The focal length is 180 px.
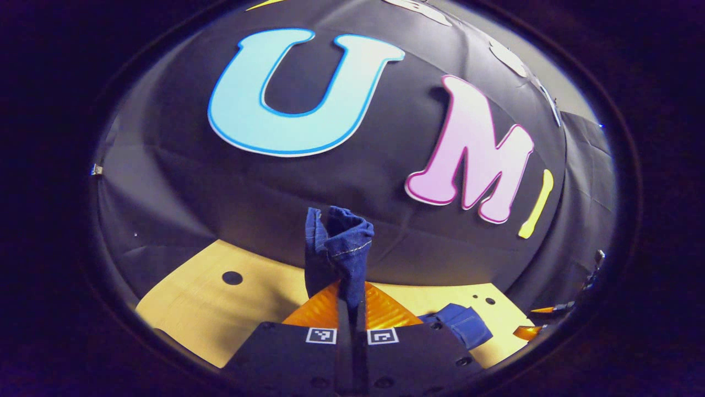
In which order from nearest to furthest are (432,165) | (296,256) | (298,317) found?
(298,317), (432,165), (296,256)

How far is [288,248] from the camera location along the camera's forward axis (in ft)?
1.361

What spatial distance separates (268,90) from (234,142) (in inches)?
4.77

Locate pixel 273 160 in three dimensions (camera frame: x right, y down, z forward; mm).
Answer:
(-139, -85, 283)

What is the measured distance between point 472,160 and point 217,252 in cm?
71.8

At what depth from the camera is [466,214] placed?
0.364 metres

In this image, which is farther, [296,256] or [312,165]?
[296,256]

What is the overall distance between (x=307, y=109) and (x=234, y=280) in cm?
46.4

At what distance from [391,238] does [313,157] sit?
258 mm

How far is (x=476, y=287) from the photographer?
1.762 feet

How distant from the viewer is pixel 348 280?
9.8 centimetres

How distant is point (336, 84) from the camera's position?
0.223m

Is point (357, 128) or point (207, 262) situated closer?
point (357, 128)

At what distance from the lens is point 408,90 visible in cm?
24.0

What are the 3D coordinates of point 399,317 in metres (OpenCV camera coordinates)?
(0.026, 0.071, 0.075)

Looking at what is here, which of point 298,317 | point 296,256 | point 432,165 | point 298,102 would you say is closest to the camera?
point 298,317

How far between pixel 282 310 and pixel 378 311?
351mm

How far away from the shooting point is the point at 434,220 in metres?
0.366

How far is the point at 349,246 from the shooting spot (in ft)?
0.312

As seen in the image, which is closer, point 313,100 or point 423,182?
point 313,100

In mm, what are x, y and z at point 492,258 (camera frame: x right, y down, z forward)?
(499, 226, 450)

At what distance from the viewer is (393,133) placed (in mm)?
278

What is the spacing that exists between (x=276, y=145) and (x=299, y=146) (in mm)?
40
